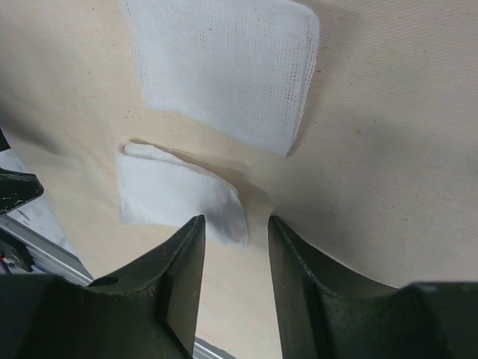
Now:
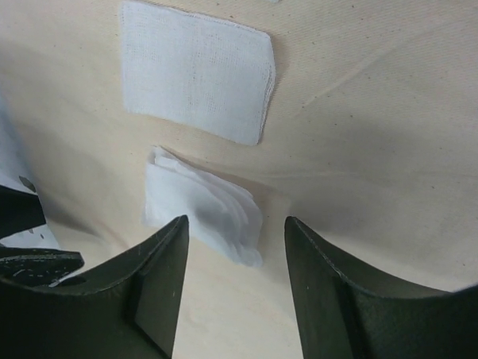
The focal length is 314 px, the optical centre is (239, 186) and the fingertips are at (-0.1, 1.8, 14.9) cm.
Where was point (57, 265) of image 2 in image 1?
[3, 189]
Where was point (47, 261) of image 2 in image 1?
out of view
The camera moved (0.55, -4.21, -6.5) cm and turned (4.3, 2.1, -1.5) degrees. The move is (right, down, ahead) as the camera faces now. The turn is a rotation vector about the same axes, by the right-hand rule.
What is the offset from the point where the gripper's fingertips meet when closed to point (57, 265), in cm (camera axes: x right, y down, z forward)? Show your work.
Same point in image 1: (3, 189)
Lens distortion: small
With the camera's turn undone = (3, 189) rotated by (-4.3, -2.1, 1.5) degrees = (-17, 207)
Parallax in x = -17 - 57 = -74 px
Pixels from centre = -17 - 239 = -256 px
Depth = (focal length * move right - pixels from centre * move ahead) / parallax = (314 * 0.55 - (-256) * (-6.5)) / (-74) = (172.7 - 1664) / (-74) = -1491.3 / (-74) = 20.2 cm
Right of the camera ~ -11.9 cm
Down from the camera ~ 5.2 cm
Offset = (right, down, depth) - fingertips = (-11.9, 5.2, 20.2) - (-0.1, 1.8, 14.9) = (-11.8, 3.4, 5.3) cm
Between the fingers? no
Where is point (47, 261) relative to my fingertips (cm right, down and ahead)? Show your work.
Same point in image 1: out of view, so can't triangulate
Depth ~ 19.8 cm
Right of the camera ~ -12.3 cm
Down from the camera ~ 4.8 cm
Offset = (right, down, depth) - fingertips = (-12.3, 4.8, 19.8) - (-0.1, 1.8, 14.9) = (-12.2, 3.0, 4.9) cm
Between the fingers? no
